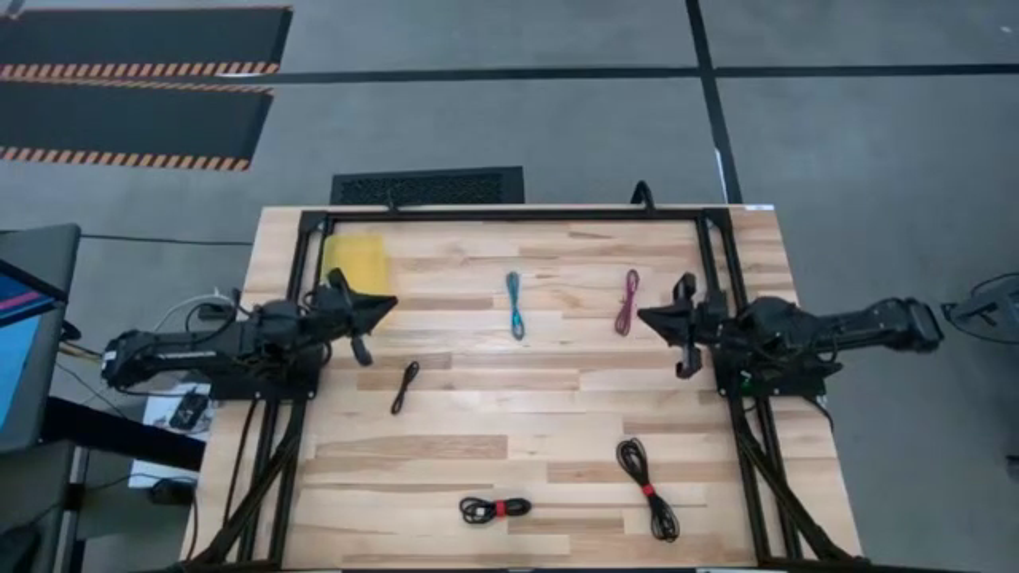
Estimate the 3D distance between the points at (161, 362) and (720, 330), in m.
0.938
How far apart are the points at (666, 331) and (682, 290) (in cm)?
8.7
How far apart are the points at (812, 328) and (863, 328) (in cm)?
7.5
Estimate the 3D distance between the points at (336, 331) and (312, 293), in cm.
7.9
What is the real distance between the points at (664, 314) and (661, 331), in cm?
3.0
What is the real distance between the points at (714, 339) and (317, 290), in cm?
65.8
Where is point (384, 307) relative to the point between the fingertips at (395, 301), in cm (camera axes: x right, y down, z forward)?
-1.6, 1.1, -1.8
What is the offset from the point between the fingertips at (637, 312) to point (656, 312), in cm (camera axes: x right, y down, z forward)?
3.2, 0.0, 0.2
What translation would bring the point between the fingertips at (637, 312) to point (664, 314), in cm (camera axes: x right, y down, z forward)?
4.7, 0.3, 0.7
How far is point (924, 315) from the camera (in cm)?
85.2
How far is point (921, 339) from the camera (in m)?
0.827
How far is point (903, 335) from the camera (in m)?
0.832
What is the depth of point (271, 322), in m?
0.783
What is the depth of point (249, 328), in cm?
85.6
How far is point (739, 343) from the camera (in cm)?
82.6
